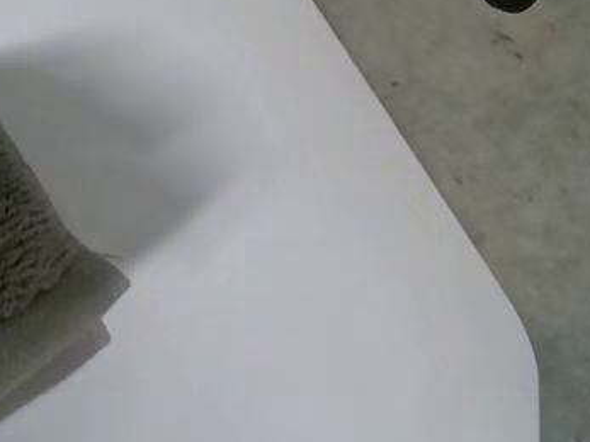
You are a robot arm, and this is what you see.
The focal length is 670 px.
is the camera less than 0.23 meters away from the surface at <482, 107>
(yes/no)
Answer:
No.
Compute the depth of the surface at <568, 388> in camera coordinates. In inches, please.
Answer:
The surface at <568, 388> sits about 24.2 inches away.
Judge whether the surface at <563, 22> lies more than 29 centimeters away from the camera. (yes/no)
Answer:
Yes.
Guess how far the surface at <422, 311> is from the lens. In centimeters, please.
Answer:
Roughly 42.6 centimeters from the viewpoint.
